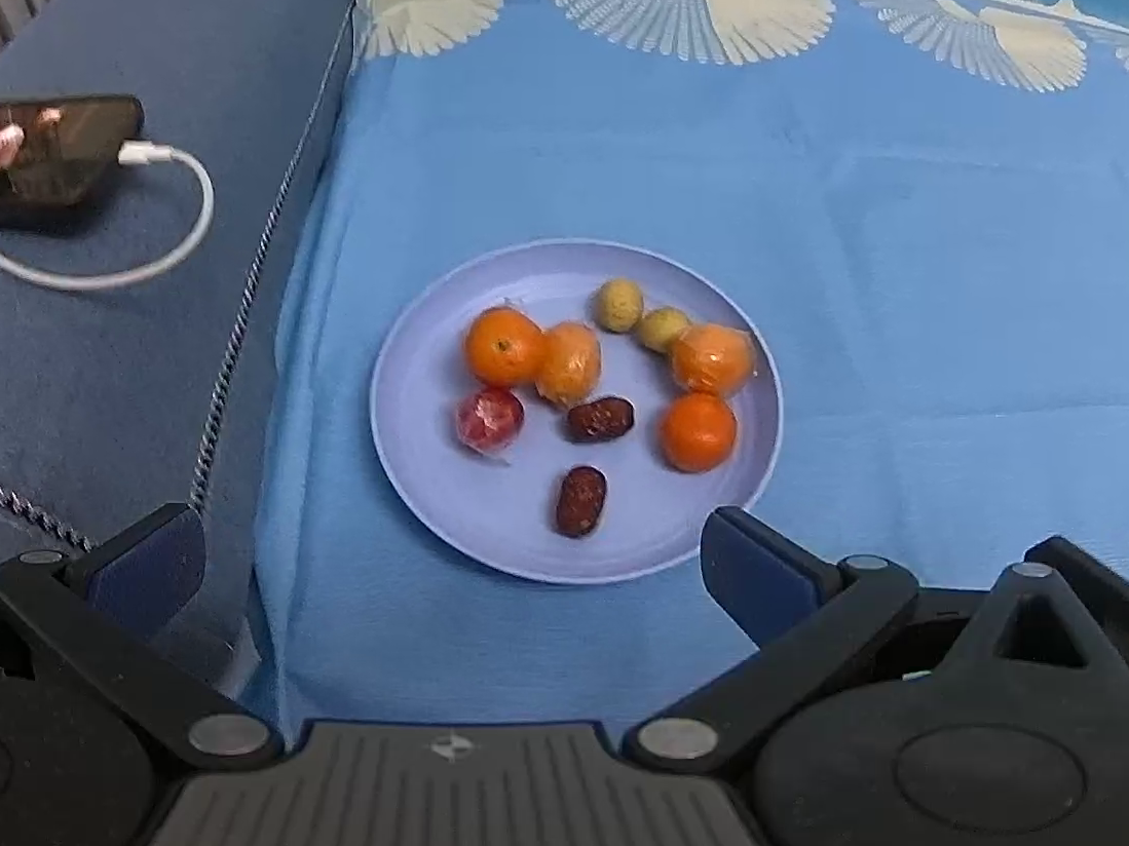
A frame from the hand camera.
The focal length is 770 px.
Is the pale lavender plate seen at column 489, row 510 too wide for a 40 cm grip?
Nope
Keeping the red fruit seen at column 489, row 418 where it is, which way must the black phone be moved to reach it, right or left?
Right
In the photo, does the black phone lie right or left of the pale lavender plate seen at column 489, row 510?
Left
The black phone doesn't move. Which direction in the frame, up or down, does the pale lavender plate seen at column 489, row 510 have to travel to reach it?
Up
